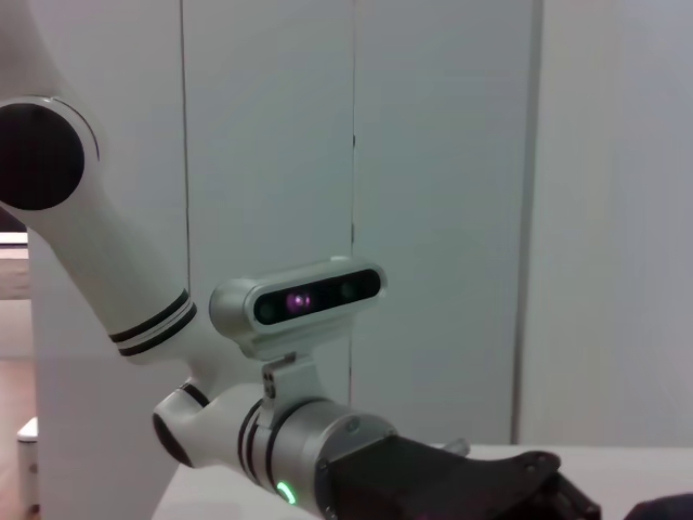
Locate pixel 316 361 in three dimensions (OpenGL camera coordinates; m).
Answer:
(-0.083, -0.221, -1.468)

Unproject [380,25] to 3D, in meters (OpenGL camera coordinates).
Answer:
(0.056, 0.497, -1.379)

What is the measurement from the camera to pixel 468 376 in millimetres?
1468

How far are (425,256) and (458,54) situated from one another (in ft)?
1.415

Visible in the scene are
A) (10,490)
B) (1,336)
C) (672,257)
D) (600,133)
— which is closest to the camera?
(672,257)

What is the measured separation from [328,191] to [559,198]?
479mm

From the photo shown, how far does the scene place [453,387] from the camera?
1.471m

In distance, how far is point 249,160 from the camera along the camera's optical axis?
4.634 ft

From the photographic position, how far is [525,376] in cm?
144.4

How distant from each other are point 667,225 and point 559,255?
38.4 cm

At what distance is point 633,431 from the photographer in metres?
0.952

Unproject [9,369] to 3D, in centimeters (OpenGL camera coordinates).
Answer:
(-183.9, -57.2, -353.3)

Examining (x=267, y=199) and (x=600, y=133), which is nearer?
(x=600, y=133)

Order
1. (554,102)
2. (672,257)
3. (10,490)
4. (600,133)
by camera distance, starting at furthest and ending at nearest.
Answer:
(10,490) > (554,102) > (600,133) > (672,257)

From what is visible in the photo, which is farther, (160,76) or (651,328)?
(160,76)

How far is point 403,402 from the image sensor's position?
4.842 feet

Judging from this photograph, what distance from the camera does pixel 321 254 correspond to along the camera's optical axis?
4.712ft

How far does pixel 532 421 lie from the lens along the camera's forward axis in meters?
1.398

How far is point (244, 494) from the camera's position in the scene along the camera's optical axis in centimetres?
63.8

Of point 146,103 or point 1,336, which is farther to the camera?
point 1,336

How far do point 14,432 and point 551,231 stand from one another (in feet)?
7.897

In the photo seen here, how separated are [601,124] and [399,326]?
61.5 cm

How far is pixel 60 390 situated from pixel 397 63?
42.79 inches
